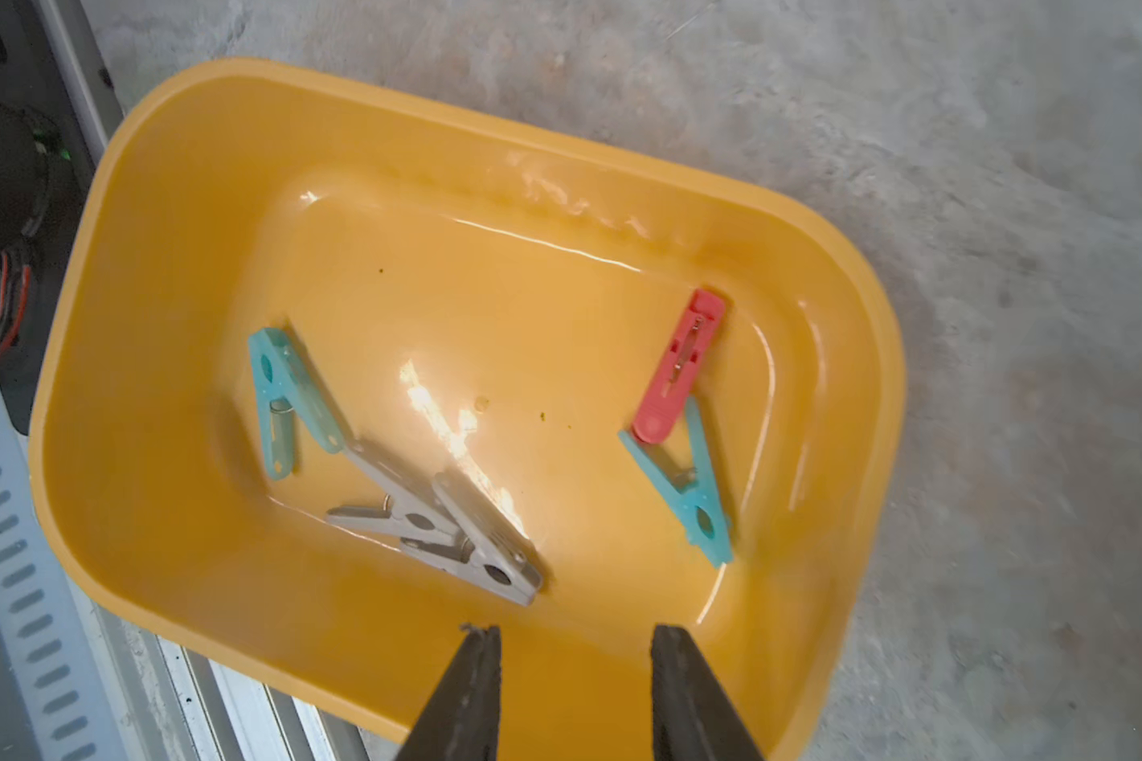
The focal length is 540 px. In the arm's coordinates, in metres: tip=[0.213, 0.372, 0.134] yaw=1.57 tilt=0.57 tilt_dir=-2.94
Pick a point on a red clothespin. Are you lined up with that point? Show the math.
Red clothespin: pixel (681, 367)
Spot straight below the gripper: (619, 508)
Gap right in the picture: about 0.023 m
Gap up in the picture: about 0.050 m
Picture right, in the arm's axes = (cos(yaw), sin(yaw)) = (cos(1.57), sin(1.57)) = (0.001, 1.000)
Picture up, in the arm's axes = (-sin(yaw), cos(yaw)) = (-1.000, 0.001)
Move = gap right * picture right + gap up * picture up = 0.023 * (0.001, 1.000) + 0.050 * (-1.000, 0.001) = (-0.050, 0.023) m
New position = tip + move = (0.213, 0.372) + (-0.050, 0.023) = (0.163, 0.395) m
Distance to move = sqrt((-0.050)^2 + 0.023^2) = 0.055 m
Lined up (within 0.02 m)? 0.055 >= 0.02, so no
